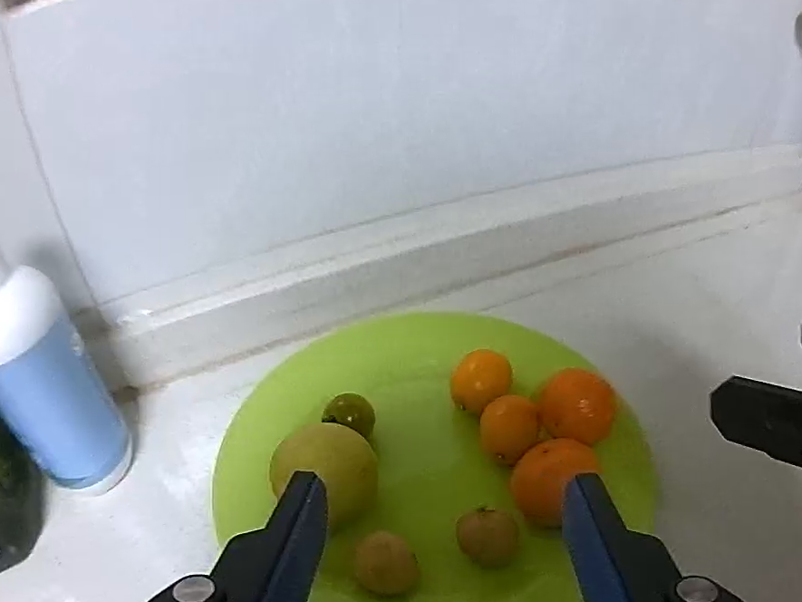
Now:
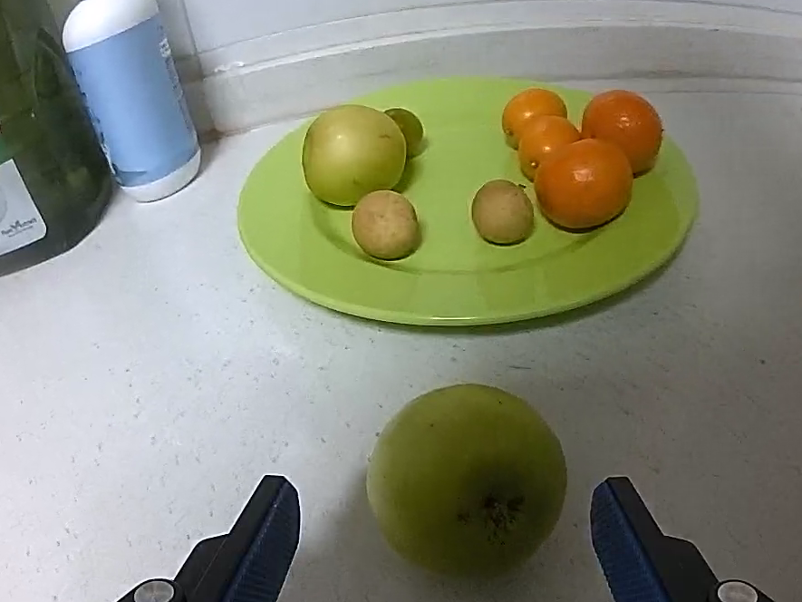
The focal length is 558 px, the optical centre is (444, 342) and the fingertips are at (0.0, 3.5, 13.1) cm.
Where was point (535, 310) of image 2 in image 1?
out of view
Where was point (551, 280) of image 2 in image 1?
out of view
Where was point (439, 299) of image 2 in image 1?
out of view
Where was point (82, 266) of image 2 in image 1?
[52, 586]
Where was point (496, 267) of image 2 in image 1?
[496, 593]
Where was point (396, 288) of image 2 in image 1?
out of view
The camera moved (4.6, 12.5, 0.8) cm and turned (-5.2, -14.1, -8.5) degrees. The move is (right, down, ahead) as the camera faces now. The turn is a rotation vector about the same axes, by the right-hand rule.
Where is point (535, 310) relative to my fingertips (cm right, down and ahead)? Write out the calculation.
Same point in image 1: out of view, so can't triangulate
Depth by eye ≈ 18.7 cm
Right of the camera = (x - centre x) * depth / focal length = (535 - 444) * 18.7 / 558 = 3.0 cm
Down from the camera = (y - centre y) * depth / focal length = (310 - 342) * 18.7 / 558 = -1.1 cm
From the fingertips = (right, down, depth) - fingertips = (3.0, -1.1, 18.7) - (0.0, 3.5, 13.1) = (3.0, -4.6, 5.6) cm
Between the fingers? no
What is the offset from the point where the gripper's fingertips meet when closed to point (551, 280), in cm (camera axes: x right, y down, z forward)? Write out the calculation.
Same point in image 1: out of view, so can't triangulate
Depth by eye ≈ 20.3 cm
Right of the camera = (x - centre x) * depth / focal length = (551 - 444) * 20.3 / 558 = 3.9 cm
Down from the camera = (y - centre y) * depth / focal length = (280 - 342) * 20.3 / 558 = -2.3 cm
From the fingertips = (right, down, depth) - fingertips = (3.9, -2.3, 20.3) - (0.0, 3.5, 13.1) = (3.9, -5.8, 7.2) cm
Between the fingers? no
